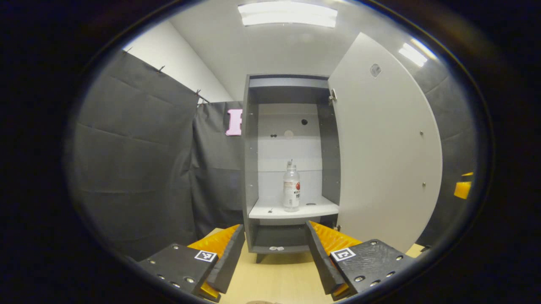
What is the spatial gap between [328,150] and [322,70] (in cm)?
262.0

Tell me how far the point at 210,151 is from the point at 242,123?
2.697 ft

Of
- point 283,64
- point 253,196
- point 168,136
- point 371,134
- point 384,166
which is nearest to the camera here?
point 384,166

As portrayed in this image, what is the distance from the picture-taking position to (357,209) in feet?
1.01

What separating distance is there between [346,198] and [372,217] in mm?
155

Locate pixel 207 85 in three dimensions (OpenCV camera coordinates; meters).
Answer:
(-1.113, -1.366, 1.944)

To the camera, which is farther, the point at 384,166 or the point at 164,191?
the point at 164,191

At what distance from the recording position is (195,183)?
3.396 feet

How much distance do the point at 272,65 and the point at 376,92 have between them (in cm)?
256.4

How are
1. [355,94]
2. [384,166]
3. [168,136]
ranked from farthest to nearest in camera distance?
[168,136]
[355,94]
[384,166]

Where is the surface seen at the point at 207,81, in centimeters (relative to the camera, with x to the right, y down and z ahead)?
(-112.4, -146.7, 192.5)

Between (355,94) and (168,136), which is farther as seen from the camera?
(168,136)

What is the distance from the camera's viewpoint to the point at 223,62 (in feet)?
6.08

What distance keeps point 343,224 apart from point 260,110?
79.2 cm

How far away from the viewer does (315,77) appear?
0.51 m

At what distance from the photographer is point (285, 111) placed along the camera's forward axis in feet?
2.57

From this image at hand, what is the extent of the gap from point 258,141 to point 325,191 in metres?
0.49

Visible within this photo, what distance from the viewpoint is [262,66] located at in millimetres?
2108

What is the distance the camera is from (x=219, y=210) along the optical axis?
994 mm

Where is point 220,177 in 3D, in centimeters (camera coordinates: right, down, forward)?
(-40.6, 23.0, 105.5)

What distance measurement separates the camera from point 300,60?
6.231 ft

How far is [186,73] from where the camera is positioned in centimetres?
133.7
